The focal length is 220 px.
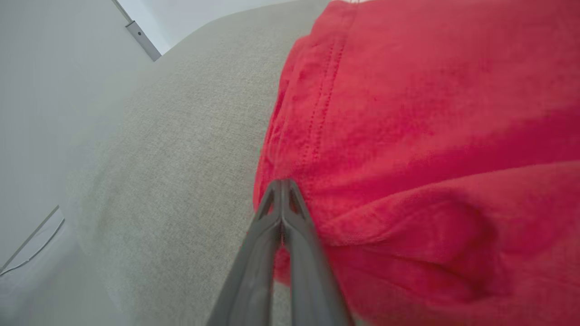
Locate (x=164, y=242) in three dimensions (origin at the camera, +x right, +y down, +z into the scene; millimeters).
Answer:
(-91, 44, 157)

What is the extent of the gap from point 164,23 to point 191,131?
0.856 metres

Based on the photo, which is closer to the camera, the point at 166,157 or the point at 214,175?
the point at 214,175

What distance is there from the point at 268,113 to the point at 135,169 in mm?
155

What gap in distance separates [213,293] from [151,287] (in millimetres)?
56

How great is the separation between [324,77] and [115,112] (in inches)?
15.70

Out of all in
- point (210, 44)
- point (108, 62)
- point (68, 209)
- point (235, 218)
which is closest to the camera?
point (235, 218)

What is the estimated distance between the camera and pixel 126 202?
8.04 inches

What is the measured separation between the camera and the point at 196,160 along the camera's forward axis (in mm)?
185

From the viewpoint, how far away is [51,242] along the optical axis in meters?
0.519

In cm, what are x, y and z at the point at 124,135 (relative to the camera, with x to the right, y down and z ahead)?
(-21.6, -6.0, 28.3)

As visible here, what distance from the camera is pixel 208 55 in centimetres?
31.4

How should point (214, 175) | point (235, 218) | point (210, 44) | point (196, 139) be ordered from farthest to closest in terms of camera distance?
point (210, 44) → point (196, 139) → point (214, 175) → point (235, 218)

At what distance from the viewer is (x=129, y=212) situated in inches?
7.63

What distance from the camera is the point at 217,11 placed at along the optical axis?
0.642 metres

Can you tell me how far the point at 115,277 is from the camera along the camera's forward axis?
16.7cm

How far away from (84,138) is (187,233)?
37.3 cm

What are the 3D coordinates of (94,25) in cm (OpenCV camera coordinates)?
(-67.4, -53.8, 71.6)

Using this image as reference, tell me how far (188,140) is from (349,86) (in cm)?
15.5

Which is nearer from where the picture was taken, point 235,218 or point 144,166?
point 235,218

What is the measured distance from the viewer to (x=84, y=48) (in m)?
0.688

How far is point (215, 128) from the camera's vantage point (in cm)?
19.6
